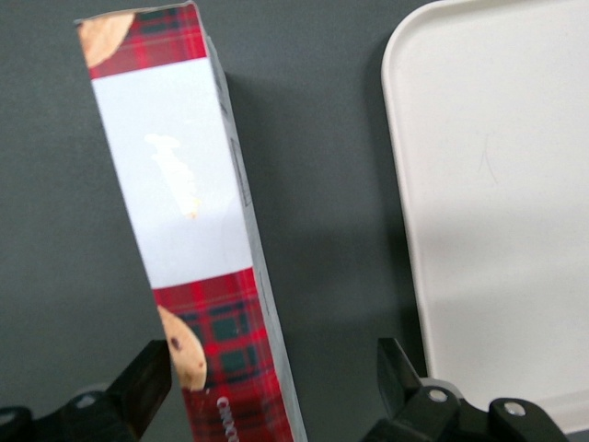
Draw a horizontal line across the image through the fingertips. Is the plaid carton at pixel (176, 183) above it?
yes
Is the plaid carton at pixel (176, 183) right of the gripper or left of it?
left
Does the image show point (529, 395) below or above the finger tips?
below
